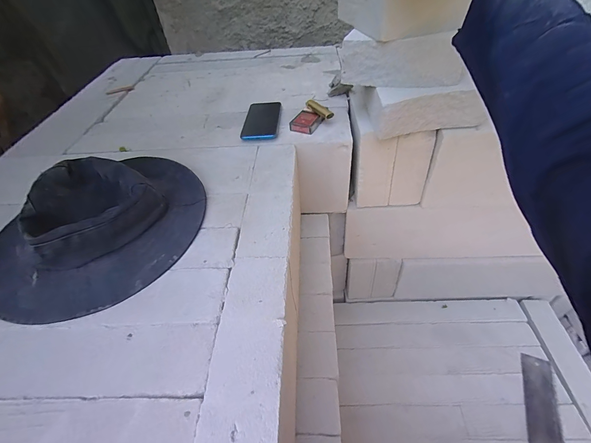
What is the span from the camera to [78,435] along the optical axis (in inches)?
10.58

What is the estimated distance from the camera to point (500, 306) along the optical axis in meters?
0.931

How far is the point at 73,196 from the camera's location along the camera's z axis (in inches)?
15.91

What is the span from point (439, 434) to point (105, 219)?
83.2 centimetres

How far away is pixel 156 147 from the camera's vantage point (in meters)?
0.616

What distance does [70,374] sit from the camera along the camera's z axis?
0.309m

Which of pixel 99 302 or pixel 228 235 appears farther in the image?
pixel 228 235

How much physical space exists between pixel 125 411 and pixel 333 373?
0.302m

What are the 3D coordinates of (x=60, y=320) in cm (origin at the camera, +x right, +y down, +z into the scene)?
(-27.6, 11.6, 35.0)

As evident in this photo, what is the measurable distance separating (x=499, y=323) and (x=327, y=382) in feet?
2.227

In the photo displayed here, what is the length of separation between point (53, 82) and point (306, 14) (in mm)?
1345

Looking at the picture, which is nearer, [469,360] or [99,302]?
[99,302]

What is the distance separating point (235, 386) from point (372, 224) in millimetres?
552

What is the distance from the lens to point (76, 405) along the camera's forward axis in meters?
0.286

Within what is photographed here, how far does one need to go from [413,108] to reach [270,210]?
0.308 metres

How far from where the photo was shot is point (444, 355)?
2.695 feet

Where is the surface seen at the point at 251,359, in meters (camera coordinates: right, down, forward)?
(-0.045, 0.141, 0.304)

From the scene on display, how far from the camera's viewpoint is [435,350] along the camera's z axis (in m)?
0.830

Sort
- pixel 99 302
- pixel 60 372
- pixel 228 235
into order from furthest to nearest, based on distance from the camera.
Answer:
pixel 228 235 > pixel 99 302 > pixel 60 372

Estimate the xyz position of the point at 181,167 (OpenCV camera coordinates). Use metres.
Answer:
(-0.204, -0.097, 0.530)

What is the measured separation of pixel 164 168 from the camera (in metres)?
0.529

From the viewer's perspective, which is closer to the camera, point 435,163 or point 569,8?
point 569,8

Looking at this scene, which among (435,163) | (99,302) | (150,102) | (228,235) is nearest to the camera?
(99,302)
